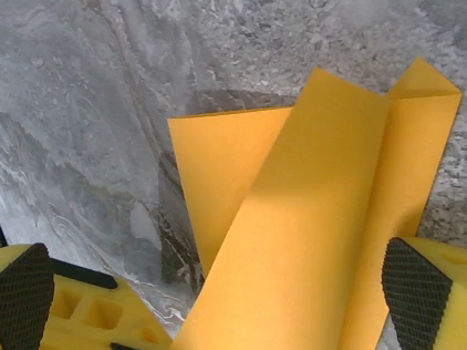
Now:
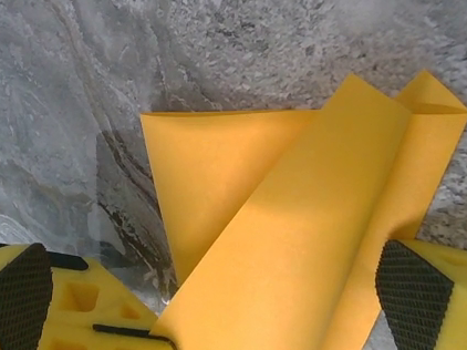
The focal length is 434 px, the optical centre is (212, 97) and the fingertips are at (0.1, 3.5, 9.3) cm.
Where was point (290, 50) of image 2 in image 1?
[301, 46]
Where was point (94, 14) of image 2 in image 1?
[139, 25]
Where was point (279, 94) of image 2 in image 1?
[293, 88]
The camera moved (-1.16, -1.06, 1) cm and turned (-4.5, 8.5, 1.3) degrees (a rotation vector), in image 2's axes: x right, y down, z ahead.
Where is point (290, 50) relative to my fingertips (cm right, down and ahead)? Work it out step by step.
Match in image 1: (301, 46)
Lens distortion: small
With the camera's turn undone = (301, 46) rotated by (4.5, -8.5, -1.3) degrees = (235, 11)
Disparity in x = 235 - 290 = -55 px
Pixels from centre = 235 - 212 = 23 px
Depth = (focal length × move right - pixels from centre × move ahead) / disparity = (434 × (-1.16) - 23 × 1) / (-55) = (-503.44 - 23) / (-55) = -526.44 / (-55) = 9.6 cm
Right of the camera = (x - centre x) × depth / focal length = (290 - 212) × 9.6 / 434 = 1.7 cm
Down from the camera = (y - centre y) × depth / focal length = (50 - 97) × 9.6 / 434 = -1.0 cm
From the fingertips = (right, down, depth) - fingertips = (1.7, -1.0, 9.6) - (0.1, 3.5, 9.3) = (1.6, -4.5, 0.3) cm
Between the fingers? no
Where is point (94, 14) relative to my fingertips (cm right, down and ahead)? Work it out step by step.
Match in image 1: (139, 25)
Lens distortion: small
With the camera's turn undone = (139, 25) rotated by (4.5, -8.5, -1.3) degrees = (67, -12)
Disparity in x = 67 - 94 = -27 px
Pixels from centre = 67 - 212 = -145 px
Depth = (focal length × move right - pixels from centre × move ahead) / disparity = (434 × (-1.16) - (-145) × 1) / (-27) = (-503.44 - (-145)) / (-27) = -358.44 / (-27) = 13.3 cm
Right of the camera = (x - centre x) × depth / focal length = (94 - 212) × 13.3 / 434 = -3.6 cm
Down from the camera = (y - centre y) × depth / focal length = (14 - 97) × 13.3 / 434 = -2.5 cm
From the fingertips = (right, down, depth) - fingertips = (-3.6, -2.5, 13.3) - (0.1, 3.5, 9.3) = (-3.7, -6.0, 4.0) cm
Between the fingers? no
